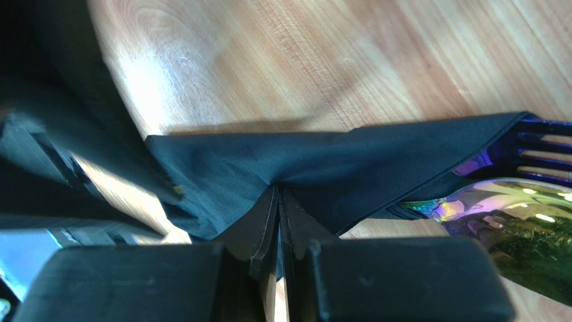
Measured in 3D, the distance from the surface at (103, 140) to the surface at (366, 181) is 0.10 meters.
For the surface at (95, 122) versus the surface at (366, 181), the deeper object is the surface at (366, 181).
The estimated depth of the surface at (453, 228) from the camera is 0.11 meters.
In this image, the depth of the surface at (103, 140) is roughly 0.10 meters.
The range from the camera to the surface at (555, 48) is 0.08 meters.
